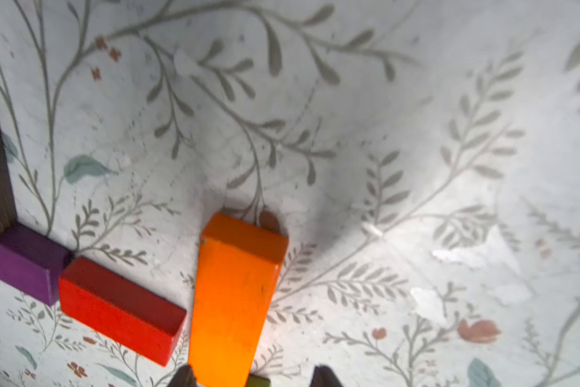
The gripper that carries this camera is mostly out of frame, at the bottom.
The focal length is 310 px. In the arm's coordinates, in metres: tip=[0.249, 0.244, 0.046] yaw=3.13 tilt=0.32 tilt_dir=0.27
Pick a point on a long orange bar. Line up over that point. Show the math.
Long orange bar: pixel (242, 251)
Where the gripper would land: (290, 288)
Error right in the image ≈ -0.014 m
Error up in the image ≈ 0.025 m
Image right, in the arm's axes = (cos(yaw), sin(yaw)) = (cos(3.13), sin(3.13)) = (-1.000, 0.012)
Image up, in the arm's axes = (-sin(yaw), cos(yaw)) = (-0.012, -1.000)
Move = error right · image right + error up · image up = -0.014 · (-1.000, 0.012) + 0.025 · (-0.012, -1.000) = (0.014, -0.025) m
Target = tip + move = (0.249, 0.244) + (0.014, -0.025) = (0.263, 0.219) m
Length of the move = √(0.014² + (-0.025)²) = 0.029 m
Lined up already (within 0.02 m)? 0.029 ≥ 0.02, so no
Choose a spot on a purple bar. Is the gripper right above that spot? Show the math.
Purple bar: pixel (21, 257)
Where the gripper would land: (290, 288)
Error right in the image ≈ -0.124 m
Error up in the image ≈ -0.004 m
Image right, in the arm's axes = (cos(yaw), sin(yaw)) = (cos(3.13), sin(3.13)) = (-1.000, 0.012)
Image up, in the arm's axes = (-sin(yaw), cos(yaw)) = (-0.012, -1.000)
Move = error right · image right + error up · image up = -0.124 · (-1.000, 0.012) + (-0.004) · (-0.012, -1.000) = (0.124, 0.003) m
Target = tip + move = (0.249, 0.244) + (0.124, 0.003) = (0.373, 0.247) m
Length of the move = √(0.124² + 0.003²) = 0.124 m
Lined up (within 0.02 m)? 0.124 ≥ 0.02, so no
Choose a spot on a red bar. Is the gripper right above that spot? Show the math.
Red bar: pixel (102, 300)
Where the gripper would land: (290, 288)
Error right in the image ≈ -0.084 m
Error up in the image ≈ -0.019 m
Image right, in the arm's axes = (cos(yaw), sin(yaw)) = (cos(3.13), sin(3.13)) = (-1.000, 0.012)
Image up, in the arm's axes = (-sin(yaw), cos(yaw)) = (-0.012, -1.000)
Move = error right · image right + error up · image up = -0.084 · (-1.000, 0.012) + (-0.019) · (-0.012, -1.000) = (0.084, 0.018) m
Target = tip + move = (0.249, 0.244) + (0.084, 0.018) = (0.333, 0.262) m
Length of the move = √(0.084² + 0.018²) = 0.086 m
Lined up (within 0.02 m)? 0.086 ≥ 0.02, so no
